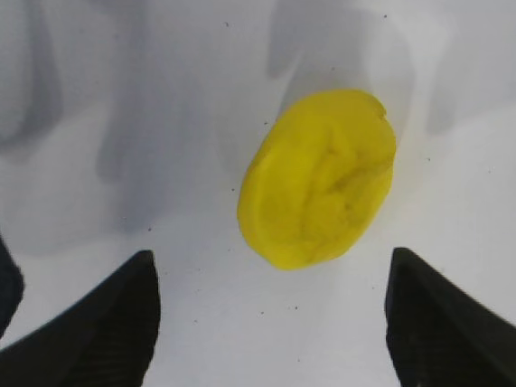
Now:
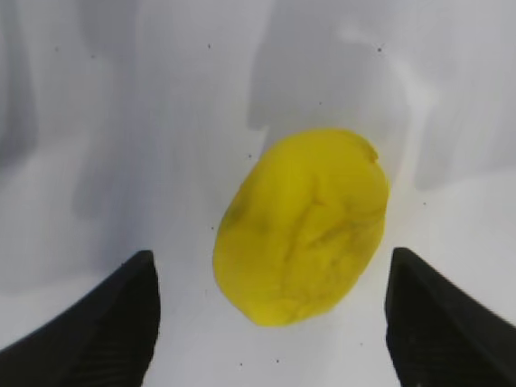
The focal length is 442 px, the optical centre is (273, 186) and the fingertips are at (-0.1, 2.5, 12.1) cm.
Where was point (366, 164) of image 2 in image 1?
[375, 118]
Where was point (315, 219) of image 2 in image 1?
[330, 167]
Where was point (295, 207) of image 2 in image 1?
[311, 157]
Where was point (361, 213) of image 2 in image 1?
[372, 161]
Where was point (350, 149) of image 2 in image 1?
[361, 104]
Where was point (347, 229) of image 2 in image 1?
[359, 175]
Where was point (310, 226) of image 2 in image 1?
[326, 174]
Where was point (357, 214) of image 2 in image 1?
[368, 162]
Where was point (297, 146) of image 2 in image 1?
[314, 103]
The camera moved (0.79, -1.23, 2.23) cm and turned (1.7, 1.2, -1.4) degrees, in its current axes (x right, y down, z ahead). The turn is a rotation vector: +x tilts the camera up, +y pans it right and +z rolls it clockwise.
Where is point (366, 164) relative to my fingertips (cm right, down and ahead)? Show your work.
Match in image 1: (375, 118)
Lens distortion: small
With the camera's turn undone = (375, 118) rotated by (-1.7, -1.2, 1.4) degrees = (366, 134)
Parallax in y = 134 − 164 = -30 px
Pixels from centre = 134 − 186 = -52 px
Depth = (focal length × move down − pixels from centre × move ahead) ÷ parallax = (442 × (-1.23) − (-52) × 2.23) ÷ (-30) = (-543.66 − (-115.96)) ÷ (-30) = -427.7 ÷ (-30) = 14.3 cm
Right of the camera = (x − centre x) × depth ÷ focal length = (366 − 273) × 14.3 ÷ 442 = 3.0 cm
Down from the camera = (y − centre y) × depth ÷ focal length = (164 − 186) × 14.3 ÷ 442 = -0.7 cm
Offset = (right, down, depth) − fingertips = (3.0, -0.7, 14.3) − (-0.1, 2.5, 12.1) = (3.1, -3.2, 2.2) cm
Would closing now pinch that exact spot? no
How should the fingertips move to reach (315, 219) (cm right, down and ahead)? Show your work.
Match in image 1: (330, 167)
Lens distortion: small
With the camera's turn undone = (330, 167) rotated by (-1.7, -1.2, 1.4) degrees = (321, 181)
Parallax in y = 181 − 219 = -38 px
Pixels from centre = 181 − 186 = -5 px
Depth = (focal length × move down − pixels from centre × move ahead) ÷ parallax = (442 × (-1.23) − (-5) × 2.23) ÷ (-38) = (-543.66 − (-11.15)) ÷ (-38) = -532.51 ÷ (-38) = 14.0 cm
Right of the camera = (x − centre x) × depth ÷ focal length = (315 − 273) × 14.0 ÷ 442 = 1.3 cm
Down from the camera = (y − centre y) × depth ÷ focal length = (219 − 186) × 14.0 ÷ 442 = 1.0 cm
Offset = (right, down, depth) − fingertips = (1.3, 1.0, 14.0) − (-0.1, 2.5, 12.1) = (1.4, -1.5, 1.9) cm
Would closing now pinch that exact spot? no
